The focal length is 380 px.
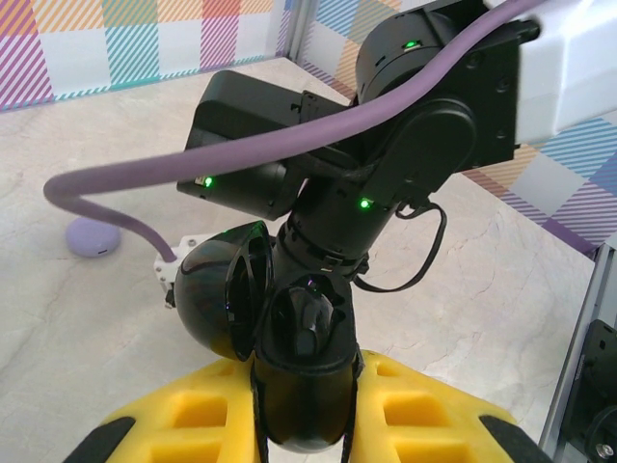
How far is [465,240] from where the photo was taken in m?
0.551

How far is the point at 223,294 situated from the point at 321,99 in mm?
171

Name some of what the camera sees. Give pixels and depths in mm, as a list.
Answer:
- lilac case (93,235): 376 mm
- black case (304,337): 66 mm

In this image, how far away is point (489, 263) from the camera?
52.9 cm

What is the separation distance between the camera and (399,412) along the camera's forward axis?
67mm

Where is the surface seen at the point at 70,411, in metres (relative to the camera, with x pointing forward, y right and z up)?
(0.285, -0.177, -0.136)

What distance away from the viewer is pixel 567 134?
615mm

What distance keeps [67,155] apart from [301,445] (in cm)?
50.6

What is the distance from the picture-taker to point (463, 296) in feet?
1.550

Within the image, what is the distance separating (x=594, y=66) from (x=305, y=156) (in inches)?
4.92

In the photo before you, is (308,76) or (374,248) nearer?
(374,248)

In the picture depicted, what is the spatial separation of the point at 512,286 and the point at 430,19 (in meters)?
0.439

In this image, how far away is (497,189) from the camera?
0.723 metres

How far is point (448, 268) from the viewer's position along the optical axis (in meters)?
0.501

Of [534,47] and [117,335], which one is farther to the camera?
[117,335]

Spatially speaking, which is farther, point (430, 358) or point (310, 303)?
point (430, 358)

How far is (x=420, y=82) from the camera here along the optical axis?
0.451 ft

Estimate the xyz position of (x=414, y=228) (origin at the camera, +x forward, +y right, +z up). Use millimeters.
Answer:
(540, 158, 7)
